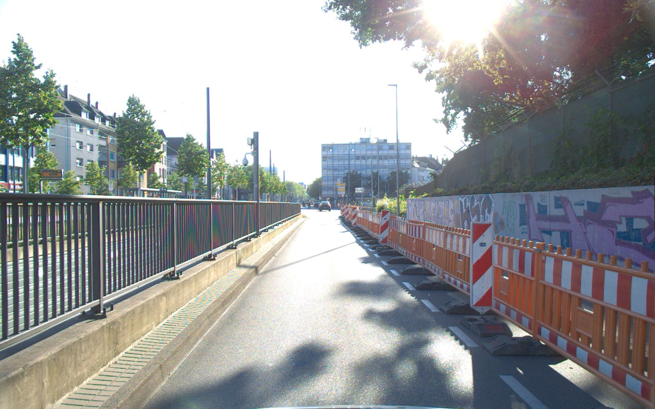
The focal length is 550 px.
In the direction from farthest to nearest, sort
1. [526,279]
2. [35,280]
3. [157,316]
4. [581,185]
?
[581,185] > [526,279] > [157,316] > [35,280]

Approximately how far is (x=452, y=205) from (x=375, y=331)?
15.1 metres

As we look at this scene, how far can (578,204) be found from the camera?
10.7 metres

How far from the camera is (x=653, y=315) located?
3908mm

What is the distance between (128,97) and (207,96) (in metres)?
16.7

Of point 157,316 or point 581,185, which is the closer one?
point 157,316

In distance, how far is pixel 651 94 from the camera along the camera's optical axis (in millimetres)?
11186

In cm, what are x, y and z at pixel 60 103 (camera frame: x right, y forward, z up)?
(-820, 1657, 280)

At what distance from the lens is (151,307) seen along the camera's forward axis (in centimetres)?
565

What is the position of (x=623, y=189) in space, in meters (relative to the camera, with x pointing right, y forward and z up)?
(4.82, 9.13, 0.19)

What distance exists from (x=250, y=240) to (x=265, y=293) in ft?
17.8

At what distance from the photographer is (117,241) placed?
5194mm

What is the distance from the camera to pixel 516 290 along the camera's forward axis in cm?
681

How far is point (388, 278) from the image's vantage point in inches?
442

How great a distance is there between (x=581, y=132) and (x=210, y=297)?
10.8 metres

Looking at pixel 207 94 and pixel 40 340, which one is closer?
pixel 40 340

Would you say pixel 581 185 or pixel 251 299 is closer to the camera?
pixel 251 299

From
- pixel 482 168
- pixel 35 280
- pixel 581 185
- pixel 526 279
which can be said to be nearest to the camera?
pixel 35 280

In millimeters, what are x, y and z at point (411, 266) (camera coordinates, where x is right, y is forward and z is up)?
(1788, 12489, -1398)

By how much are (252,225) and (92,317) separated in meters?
10.9

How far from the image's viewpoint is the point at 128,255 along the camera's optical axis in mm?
5528

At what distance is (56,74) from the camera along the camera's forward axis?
53.8 ft

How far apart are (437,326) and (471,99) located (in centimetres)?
3640
